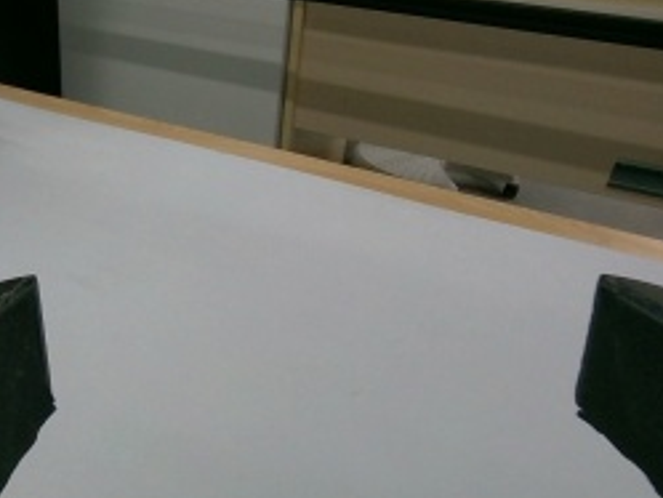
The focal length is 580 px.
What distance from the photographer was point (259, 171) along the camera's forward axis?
0.447 m

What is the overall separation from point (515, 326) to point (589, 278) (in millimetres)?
86

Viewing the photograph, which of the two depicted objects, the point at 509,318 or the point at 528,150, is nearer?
the point at 509,318

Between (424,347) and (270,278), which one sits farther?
(270,278)

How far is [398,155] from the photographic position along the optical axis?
195.9 cm

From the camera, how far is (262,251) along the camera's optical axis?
34.0 centimetres

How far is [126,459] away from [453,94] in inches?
52.78

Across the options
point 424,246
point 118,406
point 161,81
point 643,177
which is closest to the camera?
point 118,406

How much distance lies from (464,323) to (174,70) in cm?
146.8

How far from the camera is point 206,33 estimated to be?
150.0 cm

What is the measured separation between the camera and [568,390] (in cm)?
26.7

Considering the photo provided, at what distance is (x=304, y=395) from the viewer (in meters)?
0.238

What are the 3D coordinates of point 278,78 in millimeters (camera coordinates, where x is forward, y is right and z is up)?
(1496, -141, 440)

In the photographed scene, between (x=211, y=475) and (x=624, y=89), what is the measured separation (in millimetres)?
1336

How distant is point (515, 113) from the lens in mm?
1385

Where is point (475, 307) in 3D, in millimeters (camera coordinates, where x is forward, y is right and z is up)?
(317, 75, -31)

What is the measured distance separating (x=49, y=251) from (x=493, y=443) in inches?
9.59

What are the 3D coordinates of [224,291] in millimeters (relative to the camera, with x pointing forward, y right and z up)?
(297, -56, -22)

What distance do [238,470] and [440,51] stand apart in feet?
4.341

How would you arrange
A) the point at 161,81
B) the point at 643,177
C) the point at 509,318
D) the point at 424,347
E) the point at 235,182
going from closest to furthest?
the point at 424,347, the point at 509,318, the point at 235,182, the point at 643,177, the point at 161,81

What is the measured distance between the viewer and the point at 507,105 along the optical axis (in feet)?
4.539

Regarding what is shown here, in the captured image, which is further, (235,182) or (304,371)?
(235,182)

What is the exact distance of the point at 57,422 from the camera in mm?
204
